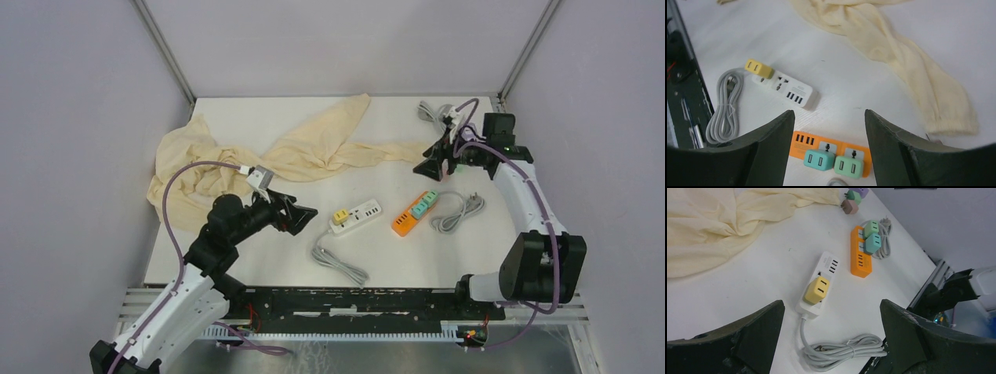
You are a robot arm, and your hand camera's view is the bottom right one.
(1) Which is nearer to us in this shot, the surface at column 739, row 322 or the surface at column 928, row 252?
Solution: the surface at column 739, row 322
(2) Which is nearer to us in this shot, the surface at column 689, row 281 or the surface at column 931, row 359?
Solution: the surface at column 931, row 359
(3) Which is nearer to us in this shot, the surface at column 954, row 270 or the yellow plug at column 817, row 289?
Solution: the yellow plug at column 817, row 289
